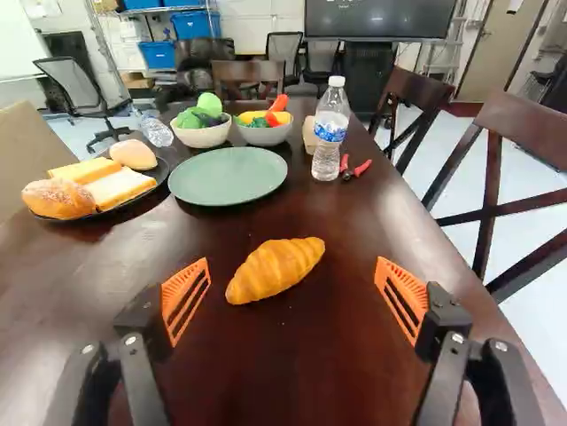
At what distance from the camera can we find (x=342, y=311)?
0.24 metres

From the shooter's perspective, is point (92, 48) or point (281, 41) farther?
point (92, 48)

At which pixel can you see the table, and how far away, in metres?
(267, 377), 0.196 metres

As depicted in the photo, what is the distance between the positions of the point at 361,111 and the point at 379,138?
0.62 m

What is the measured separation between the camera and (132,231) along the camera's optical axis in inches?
13.58

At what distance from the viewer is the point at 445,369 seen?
9.1 cm

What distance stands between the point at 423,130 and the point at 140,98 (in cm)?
432.2

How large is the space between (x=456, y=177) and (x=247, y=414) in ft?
7.52

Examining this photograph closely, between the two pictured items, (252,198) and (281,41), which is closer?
(252,198)

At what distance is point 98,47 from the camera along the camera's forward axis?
315.5 cm

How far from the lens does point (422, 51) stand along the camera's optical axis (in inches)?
127.52

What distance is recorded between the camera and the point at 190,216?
0.37 m

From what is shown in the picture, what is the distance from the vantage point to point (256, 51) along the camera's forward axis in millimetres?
3048

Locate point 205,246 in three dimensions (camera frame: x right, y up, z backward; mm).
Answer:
(-132, -36, -320)

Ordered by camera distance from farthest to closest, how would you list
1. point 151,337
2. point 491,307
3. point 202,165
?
point 202,165 → point 491,307 → point 151,337

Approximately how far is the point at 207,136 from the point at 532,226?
201.1cm

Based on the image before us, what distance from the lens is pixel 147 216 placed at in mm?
373

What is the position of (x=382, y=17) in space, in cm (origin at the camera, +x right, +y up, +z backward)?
(98.7, 225.1, -225.5)
